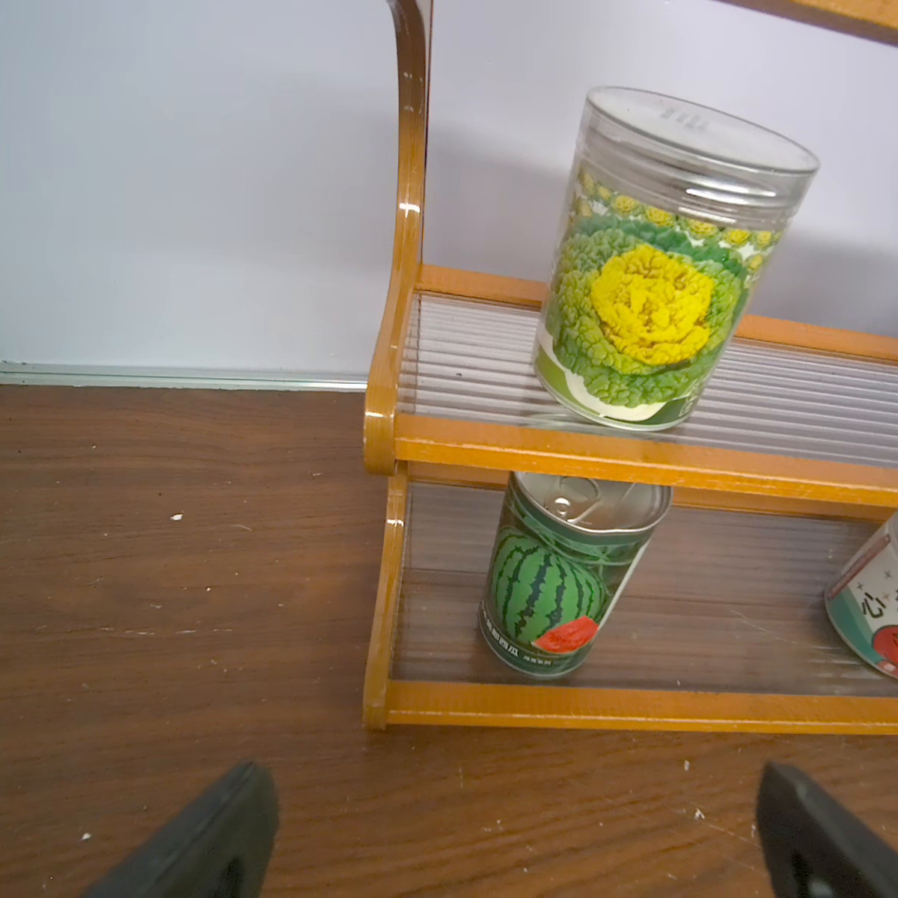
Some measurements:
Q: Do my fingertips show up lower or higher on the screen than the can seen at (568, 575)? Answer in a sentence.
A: The fingertips are lower in the image.
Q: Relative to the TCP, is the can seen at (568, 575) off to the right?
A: Yes.
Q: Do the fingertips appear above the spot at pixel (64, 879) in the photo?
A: Yes.
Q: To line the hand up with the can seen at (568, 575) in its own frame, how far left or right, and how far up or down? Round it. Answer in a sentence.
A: The in-plane displacement from the gripper axis to the can seen at (568, 575) amounts to 3 centimeters right and 5 centimeters down.
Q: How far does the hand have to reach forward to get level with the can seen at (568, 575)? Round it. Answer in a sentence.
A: Along the gripper's pointing direction, the can seen at (568, 575) lies ahead of the fingertips by 12 centimeters.
